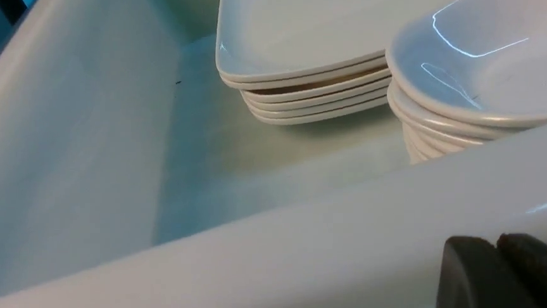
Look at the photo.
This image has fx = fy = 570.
What is the direct line distance between point (345, 207) and point (150, 50)? I need it in m. Just the number. 0.421
hey which is further back, point (139, 182) or point (164, 83) point (164, 83)
How far is point (450, 79) from me, looking through this camera? I need it in m. Just the number. 0.257
Would point (221, 9) be more than 0.22 metres from the camera in this shot? (yes/no) yes
Distance of point (499, 228) from the lens? I need it in m. Just the number. 0.122
